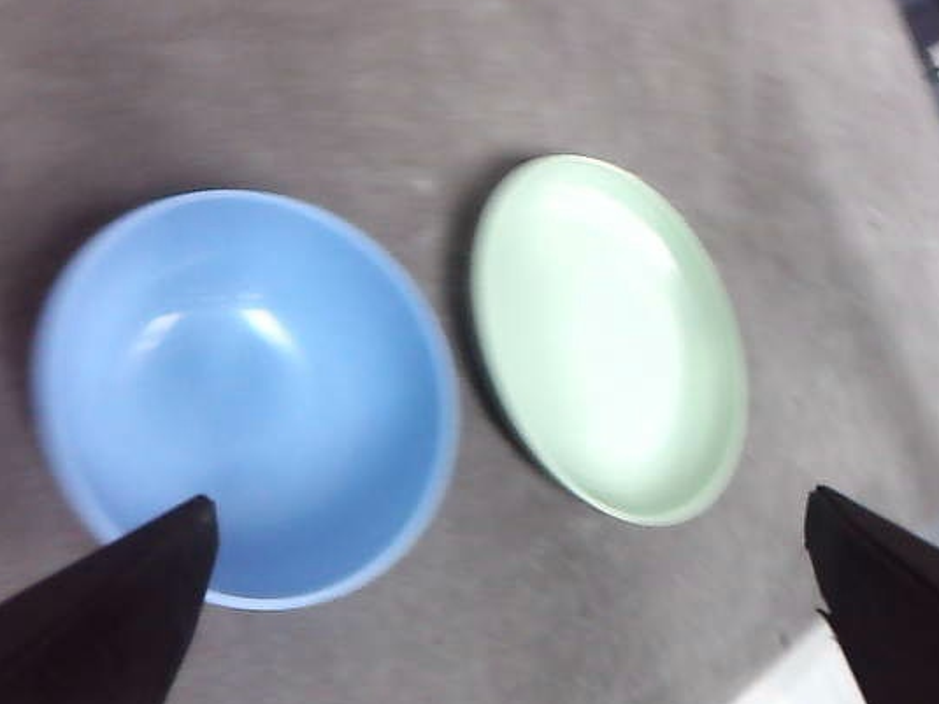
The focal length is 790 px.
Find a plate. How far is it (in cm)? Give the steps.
Pixel: (608, 337)
Edge pixels: (558, 154), (657, 526)
Apparent size = √((657 - 558)² + (526 - 154)²) = 385 px
Real size ≈ 20.2 cm
Distance = focal length · real size / apparent size = 790 · 20.2 / 385 = 41.4 cm
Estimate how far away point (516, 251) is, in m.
0.414
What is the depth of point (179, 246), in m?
0.273
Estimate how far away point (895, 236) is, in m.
0.756
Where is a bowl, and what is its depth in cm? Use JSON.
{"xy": [248, 394], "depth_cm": 30.0}
